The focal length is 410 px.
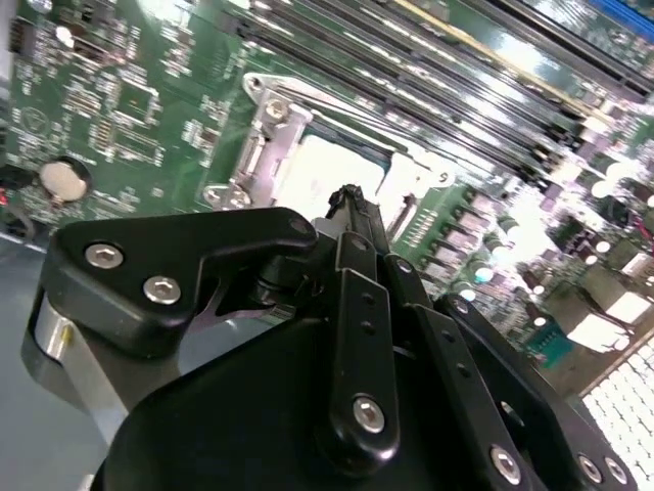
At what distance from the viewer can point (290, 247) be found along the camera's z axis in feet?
0.35

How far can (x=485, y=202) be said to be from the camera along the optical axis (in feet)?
0.62

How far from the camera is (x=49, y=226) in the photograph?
8.23 inches

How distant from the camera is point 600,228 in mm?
201

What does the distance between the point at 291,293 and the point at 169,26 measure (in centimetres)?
12.5

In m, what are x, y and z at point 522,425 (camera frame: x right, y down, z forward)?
(0.047, 0.044, 0.096)

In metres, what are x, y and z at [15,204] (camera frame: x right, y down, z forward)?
(-0.157, -0.019, 0.203)

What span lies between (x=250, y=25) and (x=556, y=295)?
0.20m

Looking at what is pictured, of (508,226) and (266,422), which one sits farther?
(508,226)

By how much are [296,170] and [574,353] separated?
0.18 meters

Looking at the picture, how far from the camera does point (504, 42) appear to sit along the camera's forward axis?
0.16m

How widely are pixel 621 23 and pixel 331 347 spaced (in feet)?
0.57

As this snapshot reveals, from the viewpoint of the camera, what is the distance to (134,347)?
0.07 m

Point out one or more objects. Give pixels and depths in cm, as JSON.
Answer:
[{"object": "cpu", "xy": [322, 174], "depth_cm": 18.3}]

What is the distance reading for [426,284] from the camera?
0.22m

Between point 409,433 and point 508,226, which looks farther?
point 508,226

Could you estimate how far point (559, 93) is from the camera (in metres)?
0.17

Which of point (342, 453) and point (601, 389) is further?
point (601, 389)
